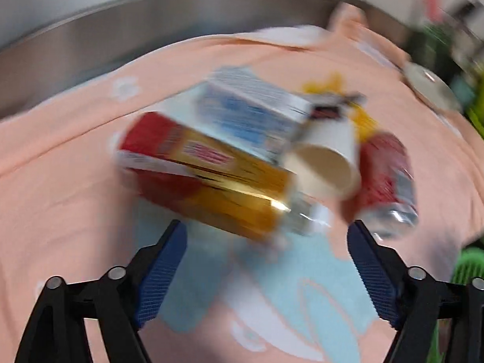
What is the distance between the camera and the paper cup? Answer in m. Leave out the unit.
0.215
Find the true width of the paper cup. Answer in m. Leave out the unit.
0.072
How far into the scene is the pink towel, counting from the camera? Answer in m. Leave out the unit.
0.134
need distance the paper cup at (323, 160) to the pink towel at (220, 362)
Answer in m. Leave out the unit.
0.192
